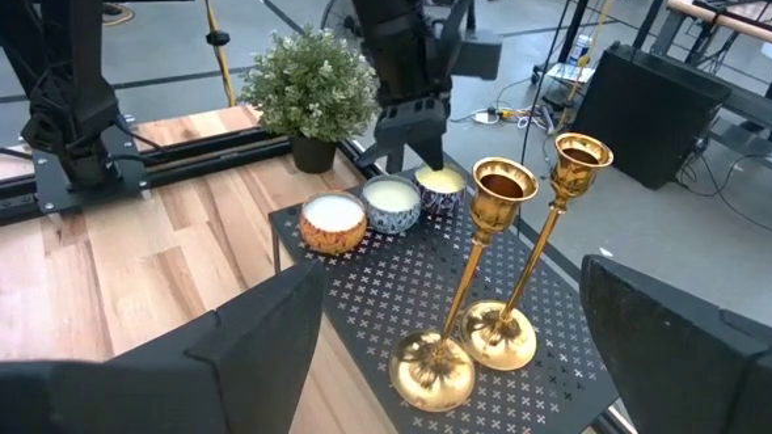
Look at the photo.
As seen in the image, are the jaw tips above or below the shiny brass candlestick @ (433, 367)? above
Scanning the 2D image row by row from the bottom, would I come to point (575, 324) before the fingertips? yes
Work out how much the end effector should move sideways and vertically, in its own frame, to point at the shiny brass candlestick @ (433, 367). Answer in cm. right by 0.2, down by 17.4
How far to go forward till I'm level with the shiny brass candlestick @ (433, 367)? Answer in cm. 15.9
